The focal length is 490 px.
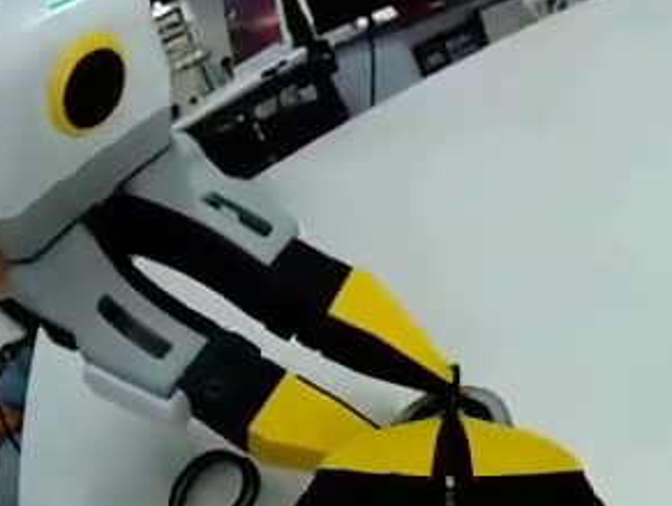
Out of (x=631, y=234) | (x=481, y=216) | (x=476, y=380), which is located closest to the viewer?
(x=476, y=380)

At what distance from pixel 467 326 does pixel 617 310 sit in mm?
65

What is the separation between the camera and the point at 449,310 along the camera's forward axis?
22.1cm

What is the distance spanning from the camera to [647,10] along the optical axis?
589mm

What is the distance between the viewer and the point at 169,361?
0.13 m

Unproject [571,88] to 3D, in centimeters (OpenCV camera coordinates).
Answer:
(22.4, -15.6, 41.1)

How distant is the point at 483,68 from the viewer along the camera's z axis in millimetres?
632

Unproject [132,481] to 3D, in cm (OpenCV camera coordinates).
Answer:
(-10.6, 11.4, 21.1)

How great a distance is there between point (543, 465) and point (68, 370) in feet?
1.28

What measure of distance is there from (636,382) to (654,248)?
7.7 cm

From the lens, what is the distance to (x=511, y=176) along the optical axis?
308 millimetres

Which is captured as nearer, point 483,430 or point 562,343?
point 483,430

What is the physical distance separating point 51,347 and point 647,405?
0.49 meters

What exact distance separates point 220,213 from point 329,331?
0.172 ft

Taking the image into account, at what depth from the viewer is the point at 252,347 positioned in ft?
0.43

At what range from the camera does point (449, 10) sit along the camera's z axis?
193.4 centimetres

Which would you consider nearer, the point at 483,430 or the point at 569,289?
the point at 483,430

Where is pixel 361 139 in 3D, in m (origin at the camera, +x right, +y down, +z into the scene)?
(0.028, -0.131, 0.558)

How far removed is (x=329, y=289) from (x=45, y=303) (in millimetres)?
89

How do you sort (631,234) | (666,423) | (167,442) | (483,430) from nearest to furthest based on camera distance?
(483,430)
(666,423)
(631,234)
(167,442)

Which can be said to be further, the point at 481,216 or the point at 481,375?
the point at 481,216

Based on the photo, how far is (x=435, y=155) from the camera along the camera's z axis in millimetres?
406

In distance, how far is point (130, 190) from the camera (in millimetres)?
155
